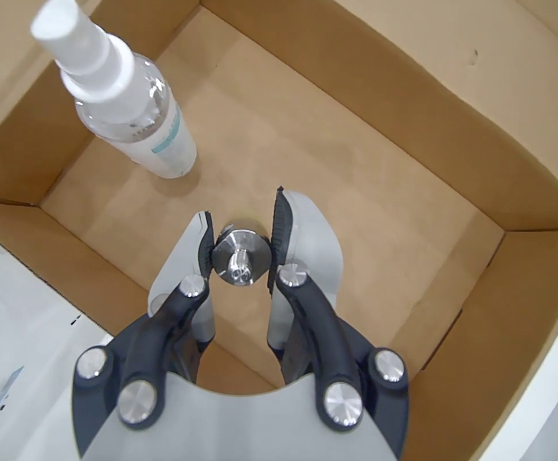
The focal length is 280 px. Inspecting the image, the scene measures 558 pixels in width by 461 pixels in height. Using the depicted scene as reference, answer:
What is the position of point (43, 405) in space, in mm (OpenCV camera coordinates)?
(-177, 133, 185)

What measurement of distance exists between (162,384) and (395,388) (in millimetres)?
55

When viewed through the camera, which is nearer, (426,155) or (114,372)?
(114,372)

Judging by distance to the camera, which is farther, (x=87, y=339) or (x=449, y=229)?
(x=449, y=229)

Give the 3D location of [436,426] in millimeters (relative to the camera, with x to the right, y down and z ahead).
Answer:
(101, 127, 183)

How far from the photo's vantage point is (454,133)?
177 millimetres

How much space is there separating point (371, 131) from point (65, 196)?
0.782 ft

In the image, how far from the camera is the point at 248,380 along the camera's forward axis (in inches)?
7.26

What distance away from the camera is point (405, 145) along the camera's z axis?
213 mm

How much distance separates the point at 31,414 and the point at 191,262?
0.722 ft

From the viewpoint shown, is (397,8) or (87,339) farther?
(87,339)

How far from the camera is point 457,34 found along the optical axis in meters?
0.176

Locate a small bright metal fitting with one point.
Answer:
(238,262)

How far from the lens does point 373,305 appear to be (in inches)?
8.49

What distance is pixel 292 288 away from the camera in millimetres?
87

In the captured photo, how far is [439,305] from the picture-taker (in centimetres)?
22.3

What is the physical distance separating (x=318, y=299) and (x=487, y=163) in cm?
17.3

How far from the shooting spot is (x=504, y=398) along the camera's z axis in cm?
16.1
